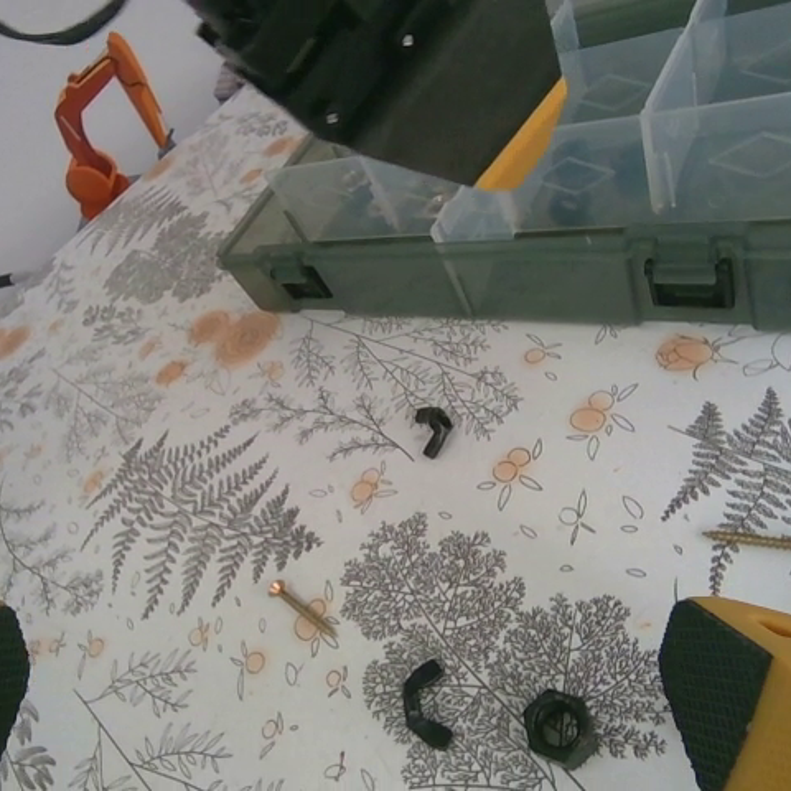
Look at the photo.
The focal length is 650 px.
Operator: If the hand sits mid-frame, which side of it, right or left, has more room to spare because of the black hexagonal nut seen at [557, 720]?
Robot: left
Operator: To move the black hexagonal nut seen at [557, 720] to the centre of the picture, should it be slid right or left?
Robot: left
